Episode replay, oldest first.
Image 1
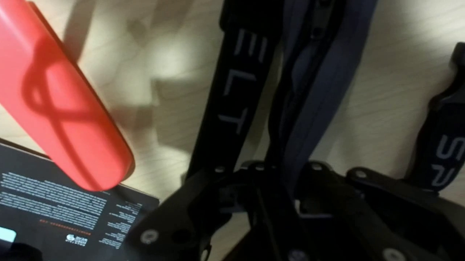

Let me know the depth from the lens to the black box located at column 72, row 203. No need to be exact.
182 millimetres
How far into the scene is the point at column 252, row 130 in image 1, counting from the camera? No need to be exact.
172 millimetres
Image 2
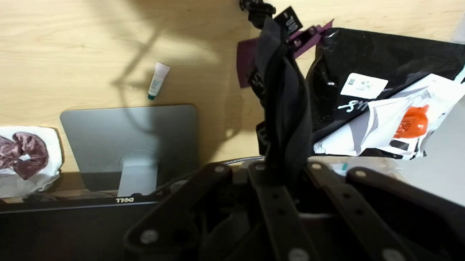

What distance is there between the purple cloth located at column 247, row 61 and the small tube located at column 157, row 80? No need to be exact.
161 millimetres
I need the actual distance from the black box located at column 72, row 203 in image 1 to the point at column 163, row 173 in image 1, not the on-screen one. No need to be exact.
65 millimetres
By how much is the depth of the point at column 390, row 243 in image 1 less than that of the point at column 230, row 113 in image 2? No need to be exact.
470 millimetres
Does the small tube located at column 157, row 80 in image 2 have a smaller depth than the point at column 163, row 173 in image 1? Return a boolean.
False
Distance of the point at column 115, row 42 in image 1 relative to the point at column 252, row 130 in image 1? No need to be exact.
95 millimetres
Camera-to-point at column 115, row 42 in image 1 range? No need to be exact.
148 millimetres
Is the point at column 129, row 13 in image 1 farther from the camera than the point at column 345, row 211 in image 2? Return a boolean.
True
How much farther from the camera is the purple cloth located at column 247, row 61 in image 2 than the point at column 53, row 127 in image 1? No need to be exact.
331 millimetres
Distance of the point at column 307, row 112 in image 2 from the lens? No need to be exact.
122 millimetres
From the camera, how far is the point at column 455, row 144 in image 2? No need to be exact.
646 millimetres
